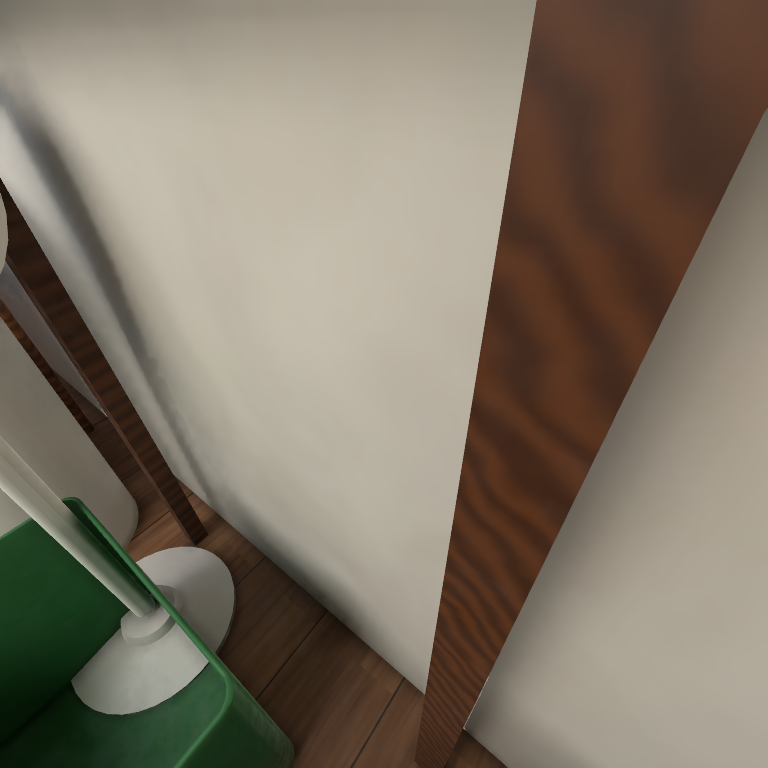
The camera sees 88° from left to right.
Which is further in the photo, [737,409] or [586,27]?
[737,409]

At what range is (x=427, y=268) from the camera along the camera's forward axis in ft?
1.056

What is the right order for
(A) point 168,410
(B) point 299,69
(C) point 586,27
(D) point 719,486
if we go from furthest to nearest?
1. (A) point 168,410
2. (B) point 299,69
3. (D) point 719,486
4. (C) point 586,27

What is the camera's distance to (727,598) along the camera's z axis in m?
0.314

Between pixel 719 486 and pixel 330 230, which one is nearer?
pixel 719 486

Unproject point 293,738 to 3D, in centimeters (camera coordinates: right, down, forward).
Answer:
(-22.0, 86.1, 96.7)

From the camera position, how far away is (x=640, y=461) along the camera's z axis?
11.70 inches

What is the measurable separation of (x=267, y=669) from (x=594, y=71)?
52.97 inches

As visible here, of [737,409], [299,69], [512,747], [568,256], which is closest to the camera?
[568,256]

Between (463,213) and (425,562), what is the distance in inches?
20.30

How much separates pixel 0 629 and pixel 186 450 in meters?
0.532

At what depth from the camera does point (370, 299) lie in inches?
14.99

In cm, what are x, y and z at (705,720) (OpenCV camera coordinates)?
(32.9, 34.5, 40.8)

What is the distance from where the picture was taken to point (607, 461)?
0.315 m

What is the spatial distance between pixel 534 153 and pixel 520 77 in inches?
5.25

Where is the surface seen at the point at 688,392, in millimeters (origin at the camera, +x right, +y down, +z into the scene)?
(192, 5, 251)

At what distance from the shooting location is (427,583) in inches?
25.54

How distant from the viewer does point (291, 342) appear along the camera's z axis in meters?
0.510

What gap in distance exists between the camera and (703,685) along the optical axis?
383mm

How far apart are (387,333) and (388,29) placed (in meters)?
0.223

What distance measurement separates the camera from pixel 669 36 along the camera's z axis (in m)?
0.097

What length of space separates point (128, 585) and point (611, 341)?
4.079 feet

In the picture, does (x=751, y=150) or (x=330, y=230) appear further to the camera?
(x=330, y=230)
